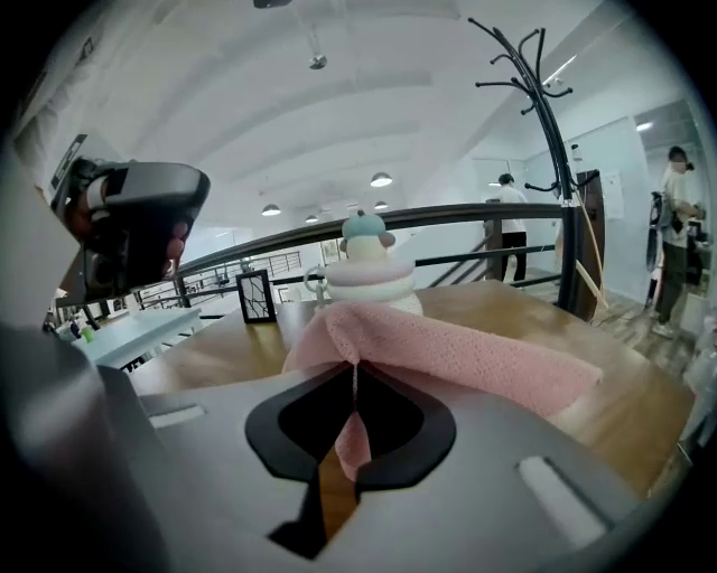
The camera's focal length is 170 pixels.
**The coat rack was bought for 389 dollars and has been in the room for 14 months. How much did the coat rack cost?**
The coat rack cost 389 dollars.

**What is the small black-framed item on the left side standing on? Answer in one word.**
Table

**closest to cam between the point at x=244, y=325 and the black railing at x=472, y=217?**
the point at x=244, y=325

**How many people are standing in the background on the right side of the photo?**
Two people

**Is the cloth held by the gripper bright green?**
No, it's pink.

